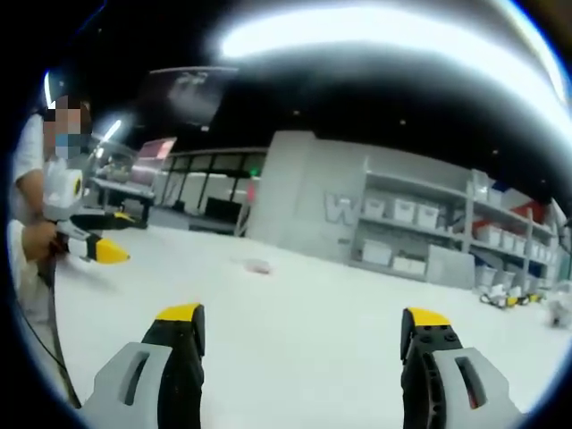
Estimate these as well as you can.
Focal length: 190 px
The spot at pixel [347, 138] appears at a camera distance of 3.038 metres.
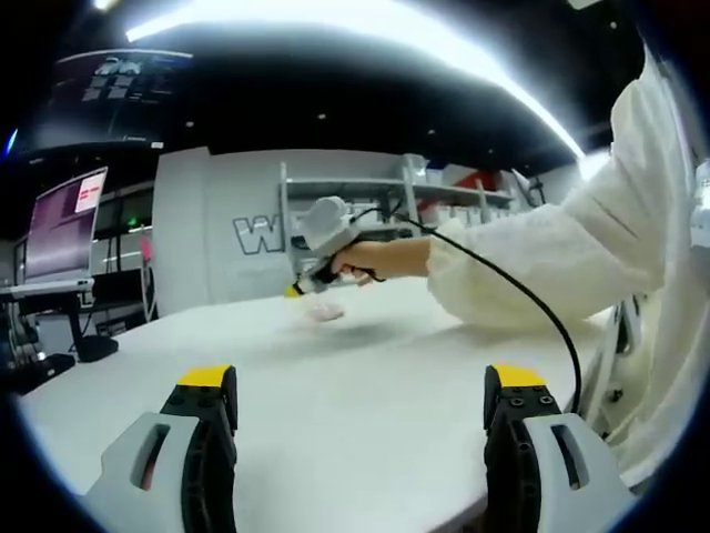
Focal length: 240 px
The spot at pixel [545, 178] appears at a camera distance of 4.013 metres.
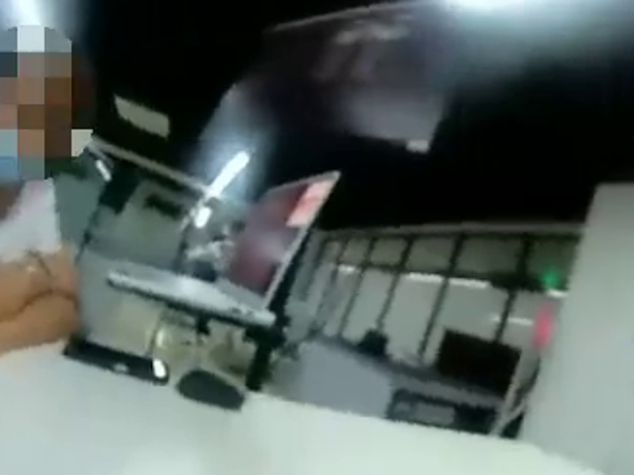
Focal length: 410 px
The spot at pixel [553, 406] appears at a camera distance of 2.165 metres.
